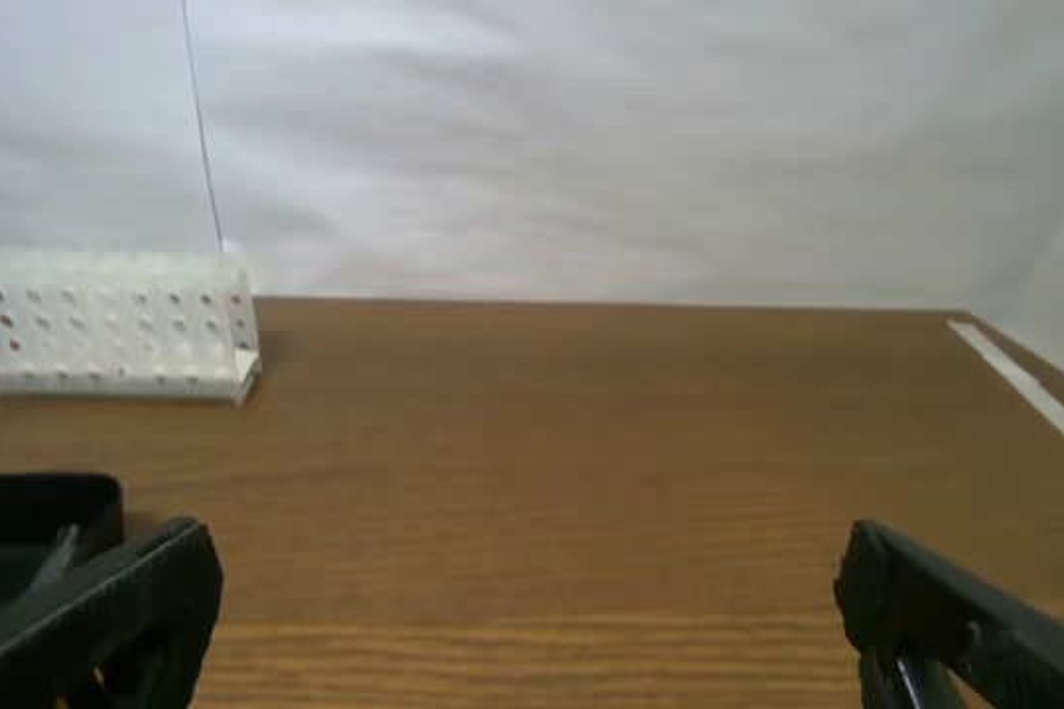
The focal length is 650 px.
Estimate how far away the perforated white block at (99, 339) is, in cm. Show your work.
Real size ~ 10.0 cm
Edges: (98, 393), (102, 255)
Apparent size = sqrt((102 - 98)**2 + (393 - 255)**2) = 138 px
Depth = focal length * real size / apparent size = 650 * 10.0 / 138 = 47.1 cm
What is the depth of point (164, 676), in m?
0.09
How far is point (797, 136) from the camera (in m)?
0.61
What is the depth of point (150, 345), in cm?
44.9
